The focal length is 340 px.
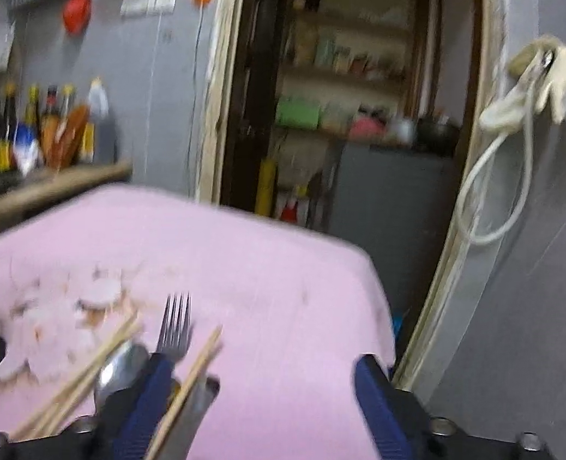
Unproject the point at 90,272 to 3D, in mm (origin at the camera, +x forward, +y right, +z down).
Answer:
(300, -196, 39)

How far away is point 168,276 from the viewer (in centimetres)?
32.2

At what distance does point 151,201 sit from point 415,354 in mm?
896

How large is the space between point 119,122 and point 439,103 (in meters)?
1.518

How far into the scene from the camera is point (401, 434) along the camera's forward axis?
0.068 metres

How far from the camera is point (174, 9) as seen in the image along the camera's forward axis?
0.740 meters

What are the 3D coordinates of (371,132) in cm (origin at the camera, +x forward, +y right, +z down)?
(176.2, 49.0, -54.4)

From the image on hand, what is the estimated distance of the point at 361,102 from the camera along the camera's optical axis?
1.993 m

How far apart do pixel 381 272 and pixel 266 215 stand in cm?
86.6

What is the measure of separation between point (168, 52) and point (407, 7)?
1736 millimetres

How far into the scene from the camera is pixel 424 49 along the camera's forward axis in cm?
169.3

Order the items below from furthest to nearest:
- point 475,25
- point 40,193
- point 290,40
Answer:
point 290,40
point 475,25
point 40,193

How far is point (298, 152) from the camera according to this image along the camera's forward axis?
2.123 metres

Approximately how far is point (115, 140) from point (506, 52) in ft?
3.611

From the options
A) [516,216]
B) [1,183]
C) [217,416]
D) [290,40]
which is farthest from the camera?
[290,40]

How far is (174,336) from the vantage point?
9.05 inches

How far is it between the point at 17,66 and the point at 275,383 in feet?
4.149

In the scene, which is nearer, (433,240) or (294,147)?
(433,240)

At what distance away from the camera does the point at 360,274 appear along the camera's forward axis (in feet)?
1.325

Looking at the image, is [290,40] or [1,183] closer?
[1,183]

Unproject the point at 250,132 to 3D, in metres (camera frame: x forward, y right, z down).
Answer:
(1.560, -0.149, -0.469)

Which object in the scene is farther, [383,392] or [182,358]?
[182,358]

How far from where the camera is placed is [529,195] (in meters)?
0.673
